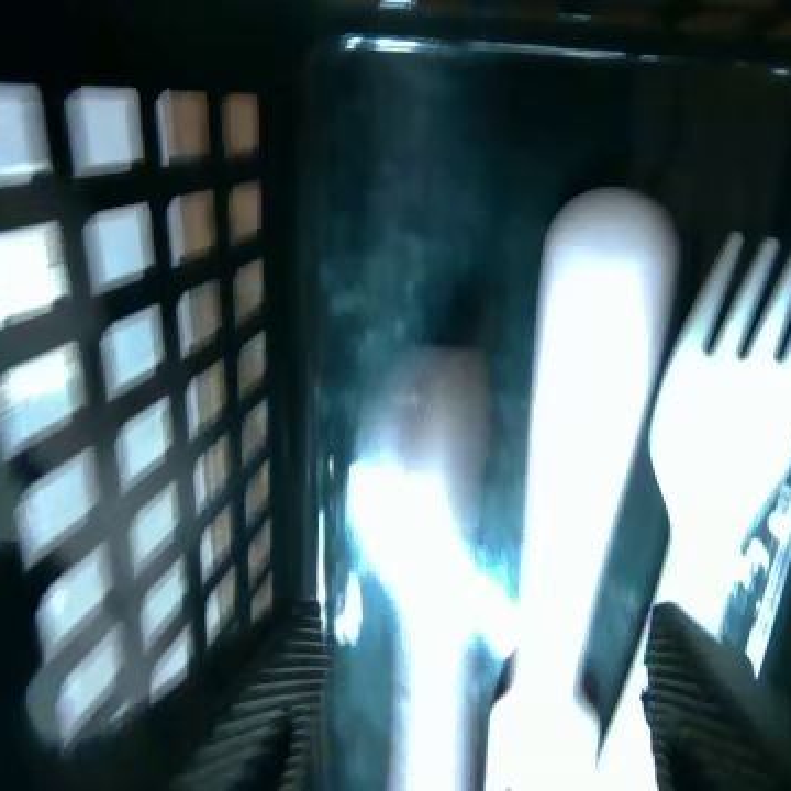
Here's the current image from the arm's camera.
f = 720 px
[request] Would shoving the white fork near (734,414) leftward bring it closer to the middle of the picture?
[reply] yes
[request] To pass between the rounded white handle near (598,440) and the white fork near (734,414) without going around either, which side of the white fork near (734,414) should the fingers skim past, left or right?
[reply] left
